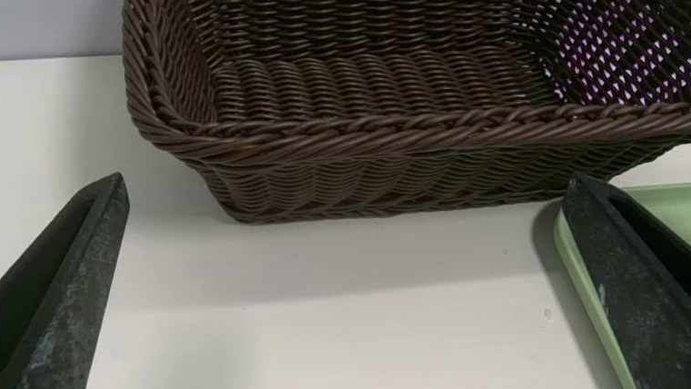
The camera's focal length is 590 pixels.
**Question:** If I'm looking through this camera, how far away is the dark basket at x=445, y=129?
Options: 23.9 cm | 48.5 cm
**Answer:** 23.9 cm

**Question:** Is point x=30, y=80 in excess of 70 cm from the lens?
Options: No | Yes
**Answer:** No

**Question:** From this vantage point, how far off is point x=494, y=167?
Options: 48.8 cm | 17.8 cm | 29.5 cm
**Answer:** 29.5 cm

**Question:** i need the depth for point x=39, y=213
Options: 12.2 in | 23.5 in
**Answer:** 12.2 in

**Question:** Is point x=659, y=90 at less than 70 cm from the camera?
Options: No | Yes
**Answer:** Yes

